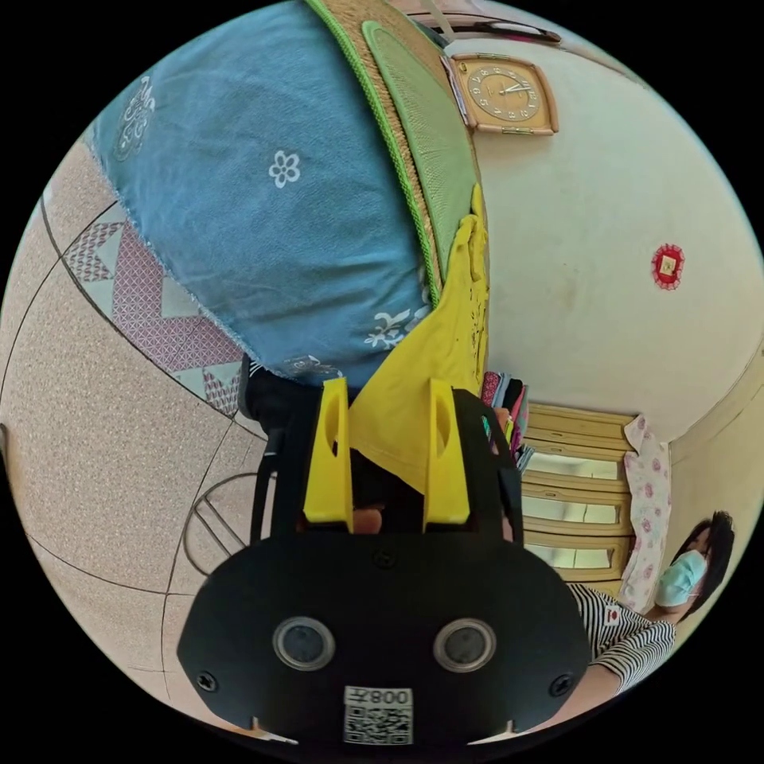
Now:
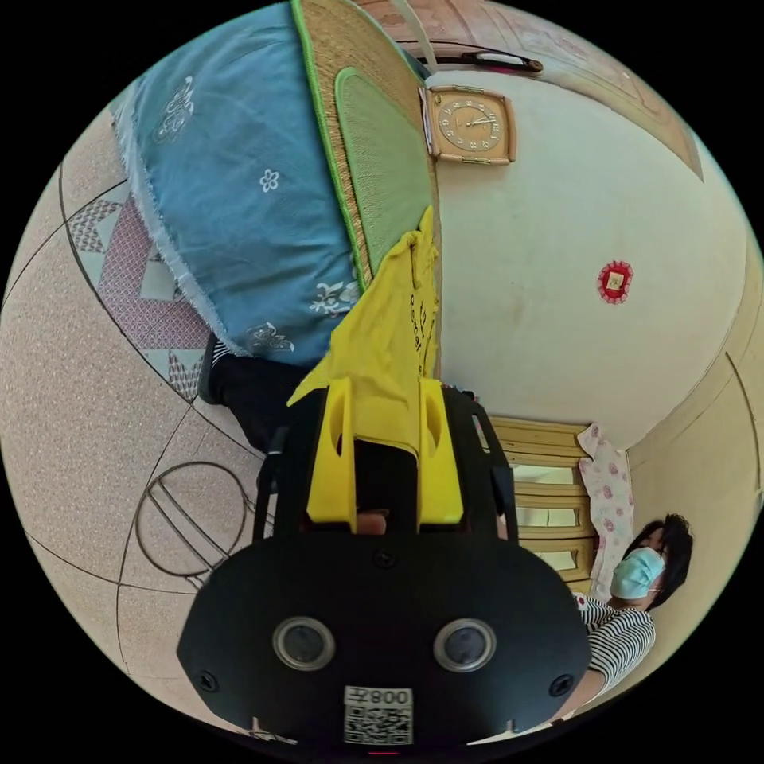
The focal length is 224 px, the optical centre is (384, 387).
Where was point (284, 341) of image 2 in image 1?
[330, 369]
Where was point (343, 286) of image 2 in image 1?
[410, 314]
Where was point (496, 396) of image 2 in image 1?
[545, 384]
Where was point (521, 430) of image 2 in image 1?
[568, 420]
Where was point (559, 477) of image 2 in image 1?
[602, 472]
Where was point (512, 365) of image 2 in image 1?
[563, 352]
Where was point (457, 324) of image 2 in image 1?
[505, 308]
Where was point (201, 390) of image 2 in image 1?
[240, 405]
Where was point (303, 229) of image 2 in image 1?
[349, 240]
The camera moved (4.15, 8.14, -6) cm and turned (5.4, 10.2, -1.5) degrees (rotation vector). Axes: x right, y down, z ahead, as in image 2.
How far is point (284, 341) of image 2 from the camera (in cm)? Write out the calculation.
Match in image 1: (330, 369)
Lens distortion: too large to triangulate
Estimated depth ≈ 37.0 cm
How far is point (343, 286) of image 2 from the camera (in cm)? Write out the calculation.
Match in image 1: (410, 314)
Lens distortion: too large to triangulate
Estimated depth ≈ 26.1 cm
